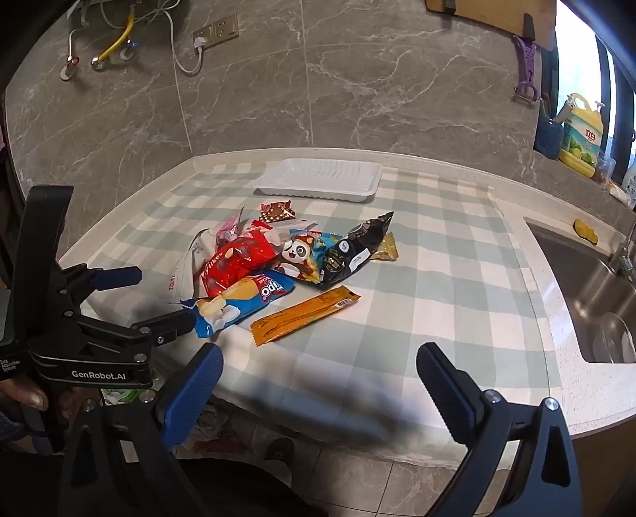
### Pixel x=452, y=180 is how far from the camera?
51.7 cm.

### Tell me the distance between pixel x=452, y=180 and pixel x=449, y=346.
46.8 cm.

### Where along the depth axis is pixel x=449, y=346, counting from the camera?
23.2 cm.

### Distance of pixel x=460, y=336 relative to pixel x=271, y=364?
21.0 cm.

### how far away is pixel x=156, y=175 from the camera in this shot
60.4 cm.

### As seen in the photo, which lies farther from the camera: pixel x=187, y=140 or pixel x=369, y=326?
Pixel x=187, y=140.

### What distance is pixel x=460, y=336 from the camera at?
23.7 cm.

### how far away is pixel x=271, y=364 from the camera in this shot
23.4 cm.

